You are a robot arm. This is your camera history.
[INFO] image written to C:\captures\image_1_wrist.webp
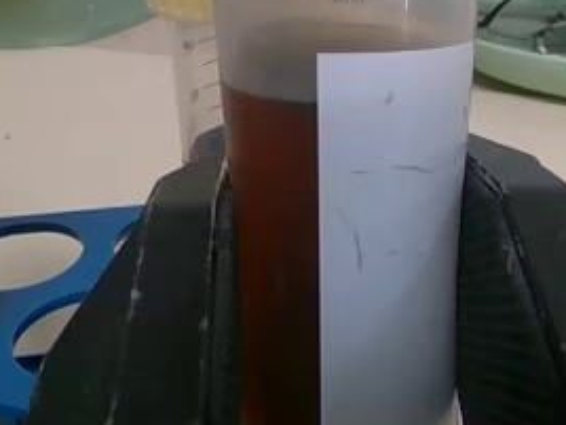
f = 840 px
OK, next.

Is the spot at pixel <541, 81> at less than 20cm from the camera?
No
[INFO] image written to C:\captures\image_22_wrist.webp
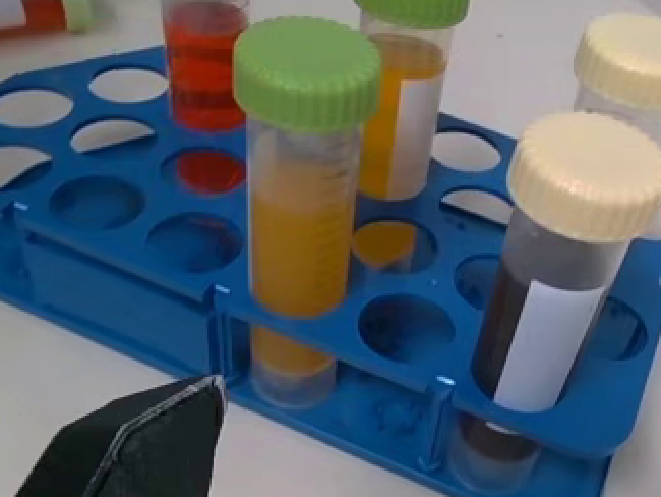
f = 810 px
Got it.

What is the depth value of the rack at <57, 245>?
25.7cm
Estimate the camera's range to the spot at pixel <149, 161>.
27.9cm
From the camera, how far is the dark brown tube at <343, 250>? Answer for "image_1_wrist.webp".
7.5cm
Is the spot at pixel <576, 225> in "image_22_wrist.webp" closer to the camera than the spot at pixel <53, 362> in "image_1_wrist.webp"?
No
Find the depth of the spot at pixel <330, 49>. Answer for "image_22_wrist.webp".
19.5cm
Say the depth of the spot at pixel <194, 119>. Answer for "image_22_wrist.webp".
29.1cm
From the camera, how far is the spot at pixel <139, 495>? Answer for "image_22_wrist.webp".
7.6cm
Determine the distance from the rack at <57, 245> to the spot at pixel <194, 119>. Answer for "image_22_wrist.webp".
6.6cm
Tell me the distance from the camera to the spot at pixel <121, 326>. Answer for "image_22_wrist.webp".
26.5cm
